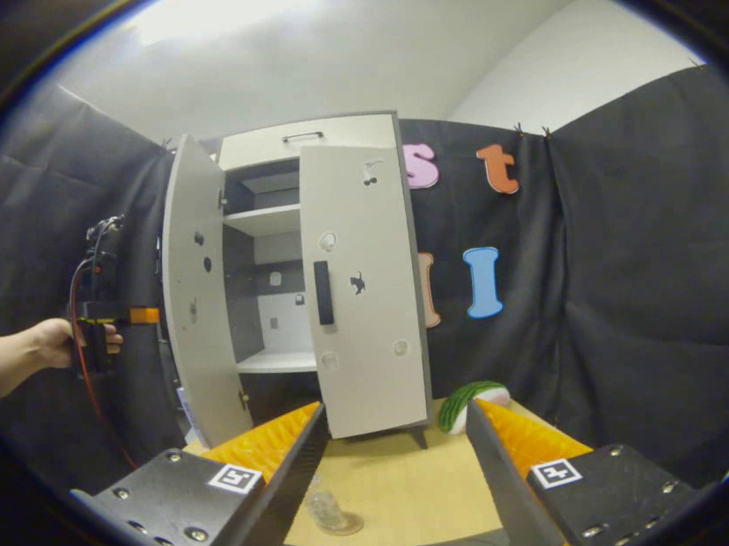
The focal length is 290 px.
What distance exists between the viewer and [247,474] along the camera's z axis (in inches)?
2.55

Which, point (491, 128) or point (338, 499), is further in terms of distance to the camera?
point (491, 128)

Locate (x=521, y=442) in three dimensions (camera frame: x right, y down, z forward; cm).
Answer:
(6.4, 8.1, 8.4)

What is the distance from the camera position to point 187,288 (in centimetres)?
48.4

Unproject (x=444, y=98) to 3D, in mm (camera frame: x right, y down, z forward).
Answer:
(675, -1864, 2069)

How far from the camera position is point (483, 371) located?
3.336 ft

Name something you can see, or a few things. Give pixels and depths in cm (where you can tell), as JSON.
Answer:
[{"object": "cabinet", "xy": [295, 273], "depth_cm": 95.8}, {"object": "table", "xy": [409, 493], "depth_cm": 48.1}, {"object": "bottle", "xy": [326, 511]}]

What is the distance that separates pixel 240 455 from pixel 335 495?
676 mm

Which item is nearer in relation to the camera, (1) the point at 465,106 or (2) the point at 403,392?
(2) the point at 403,392

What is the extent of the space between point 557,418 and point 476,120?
240.7cm

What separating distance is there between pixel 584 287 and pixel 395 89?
2.237 m

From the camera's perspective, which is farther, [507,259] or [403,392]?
[507,259]

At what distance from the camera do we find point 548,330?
1.031m

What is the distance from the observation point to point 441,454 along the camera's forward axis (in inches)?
25.53

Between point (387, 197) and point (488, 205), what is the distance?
0.615m

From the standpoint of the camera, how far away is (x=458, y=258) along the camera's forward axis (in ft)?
3.435

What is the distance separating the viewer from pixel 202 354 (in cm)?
50.1

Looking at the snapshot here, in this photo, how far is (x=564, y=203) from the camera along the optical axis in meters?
1.027
